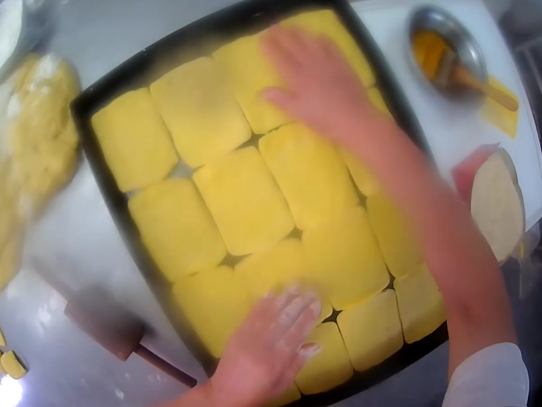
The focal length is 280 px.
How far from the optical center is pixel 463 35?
40.5cm

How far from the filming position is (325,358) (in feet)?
1.254

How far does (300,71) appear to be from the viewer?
1.088ft

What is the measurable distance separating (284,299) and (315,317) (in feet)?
0.142

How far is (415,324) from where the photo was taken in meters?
0.392

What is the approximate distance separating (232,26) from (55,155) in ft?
1.010

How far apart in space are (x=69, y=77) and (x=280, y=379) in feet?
1.632

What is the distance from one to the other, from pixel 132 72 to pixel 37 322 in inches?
18.91

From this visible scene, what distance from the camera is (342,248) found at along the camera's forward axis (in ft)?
1.225

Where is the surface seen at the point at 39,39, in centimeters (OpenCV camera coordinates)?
(-40.3, -30.4, 31.1)

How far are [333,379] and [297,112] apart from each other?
0.406m

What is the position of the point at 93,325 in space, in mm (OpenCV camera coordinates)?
(-257, 180, 325)

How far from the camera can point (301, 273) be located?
1.225 feet

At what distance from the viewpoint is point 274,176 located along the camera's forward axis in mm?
362

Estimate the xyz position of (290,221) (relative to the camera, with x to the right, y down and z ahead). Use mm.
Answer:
(26, 23, 368)

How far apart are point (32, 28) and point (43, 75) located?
155 millimetres

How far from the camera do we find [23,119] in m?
0.279

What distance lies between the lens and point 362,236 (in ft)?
1.229
